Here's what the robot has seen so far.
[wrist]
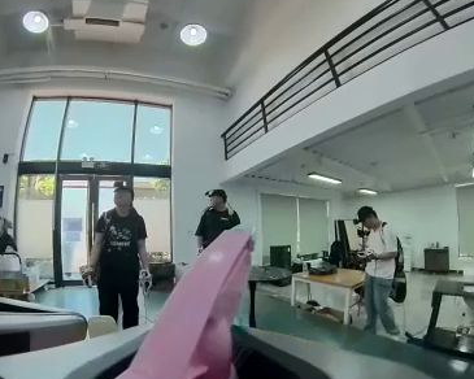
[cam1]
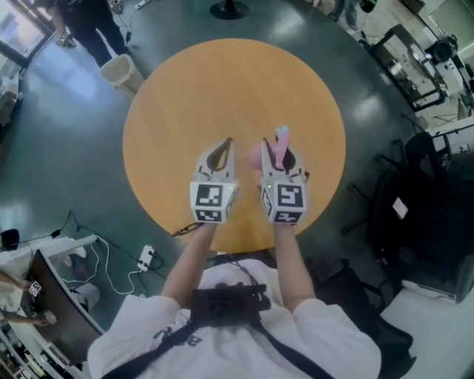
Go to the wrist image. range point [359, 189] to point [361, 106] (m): 4.0
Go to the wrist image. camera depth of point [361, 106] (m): 1.8
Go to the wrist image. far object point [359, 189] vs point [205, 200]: point [359, 189]
